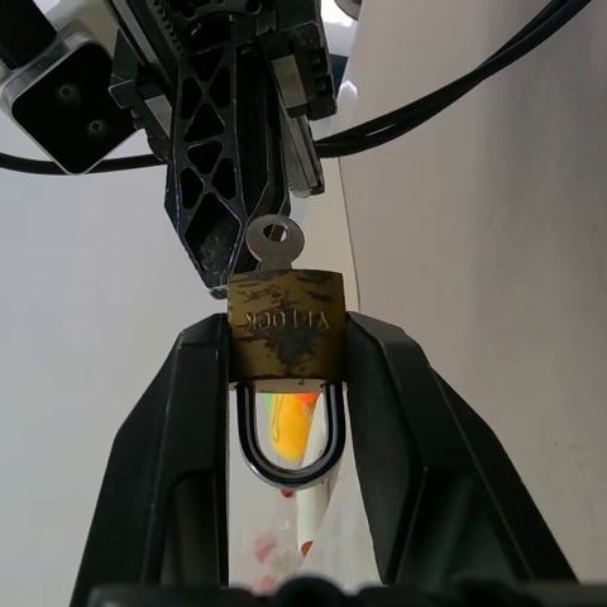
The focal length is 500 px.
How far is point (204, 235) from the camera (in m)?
0.118
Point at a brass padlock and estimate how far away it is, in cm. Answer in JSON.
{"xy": [285, 323], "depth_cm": 9.3}
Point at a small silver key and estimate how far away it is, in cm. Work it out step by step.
Pixel: (275, 240)
Edges: (247, 244), (304, 240)
Size in pixels = sqrt((304 - 247)**2 + (244 - 240)**2) = 57 px
True size ~ 1.2 cm
Depth = focal length * true size / size in pixels = 500 * 1.2 / 57 = 10.5 cm
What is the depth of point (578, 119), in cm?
19.8
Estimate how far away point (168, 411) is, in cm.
6.8
